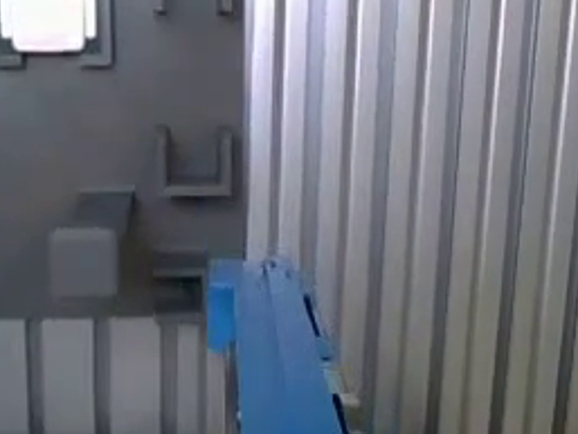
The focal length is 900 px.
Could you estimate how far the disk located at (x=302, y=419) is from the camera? roughly 15.6 cm
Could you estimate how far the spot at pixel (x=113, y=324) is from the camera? roughly 50.4 cm
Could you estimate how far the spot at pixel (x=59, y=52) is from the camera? roughly 46.6 cm
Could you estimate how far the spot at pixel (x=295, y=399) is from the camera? roughly 16.5 cm
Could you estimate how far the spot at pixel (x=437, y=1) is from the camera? roughly 50.6 cm
